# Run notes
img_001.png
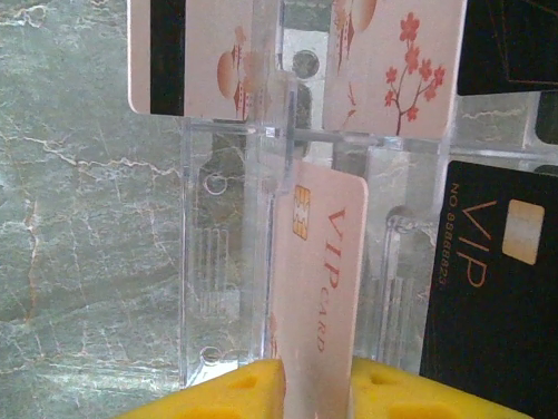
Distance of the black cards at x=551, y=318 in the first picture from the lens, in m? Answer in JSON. {"estimate_m": 0.071}
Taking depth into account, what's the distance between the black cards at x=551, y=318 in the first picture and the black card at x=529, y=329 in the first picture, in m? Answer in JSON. {"estimate_m": 0.006}
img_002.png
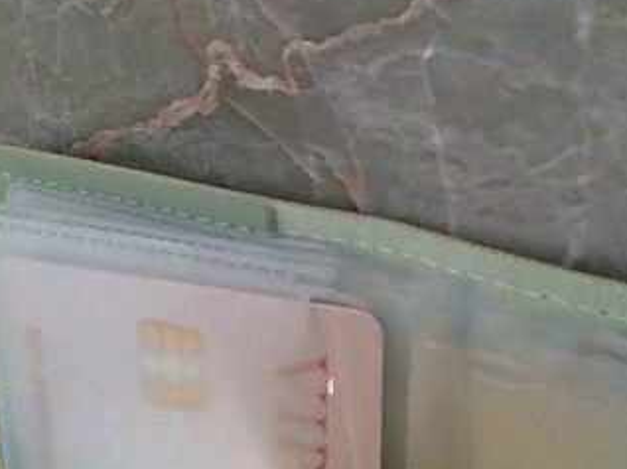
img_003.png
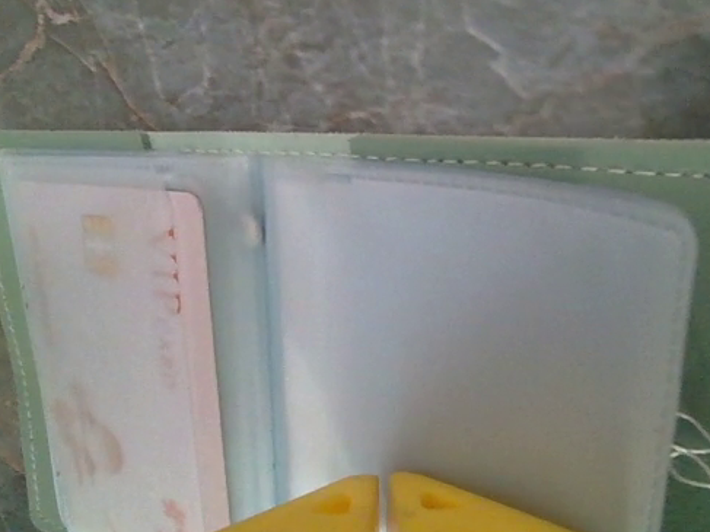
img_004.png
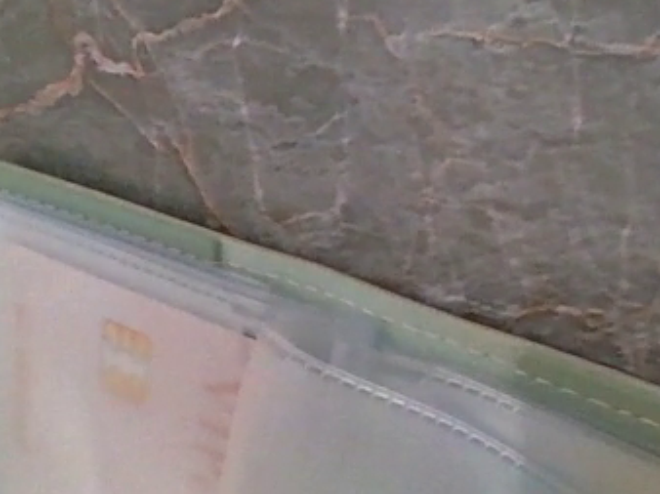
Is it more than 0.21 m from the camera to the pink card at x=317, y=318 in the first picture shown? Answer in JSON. {"estimate": false}
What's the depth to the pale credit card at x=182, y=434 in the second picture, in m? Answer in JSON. {"estimate_m": 0.109}
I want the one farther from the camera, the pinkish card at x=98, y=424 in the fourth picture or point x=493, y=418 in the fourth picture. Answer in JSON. {"estimate": "pinkish card at x=98, y=424 in the fourth picture"}
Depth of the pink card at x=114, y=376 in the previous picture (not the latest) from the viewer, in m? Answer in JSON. {"estimate_m": 0.128}
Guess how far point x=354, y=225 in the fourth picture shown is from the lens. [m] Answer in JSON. {"estimate_m": 0.099}
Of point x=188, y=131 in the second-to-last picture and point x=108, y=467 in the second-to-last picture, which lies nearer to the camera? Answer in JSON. {"estimate": "point x=188, y=131 in the second-to-last picture"}
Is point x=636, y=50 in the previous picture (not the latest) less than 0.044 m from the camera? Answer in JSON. {"estimate": false}
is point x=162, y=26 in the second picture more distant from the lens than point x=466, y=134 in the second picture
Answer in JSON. {"estimate": true}
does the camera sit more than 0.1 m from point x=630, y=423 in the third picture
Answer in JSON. {"estimate": false}
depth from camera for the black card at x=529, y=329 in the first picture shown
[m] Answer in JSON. {"estimate_m": 0.075}
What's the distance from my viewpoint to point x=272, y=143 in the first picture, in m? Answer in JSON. {"estimate_m": 0.132}
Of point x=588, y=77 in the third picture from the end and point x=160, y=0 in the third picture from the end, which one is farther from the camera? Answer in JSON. {"estimate": "point x=160, y=0 in the third picture from the end"}
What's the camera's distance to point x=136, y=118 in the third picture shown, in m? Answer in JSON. {"estimate_m": 0.114}
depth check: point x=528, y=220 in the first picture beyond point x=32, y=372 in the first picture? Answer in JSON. {"estimate": false}
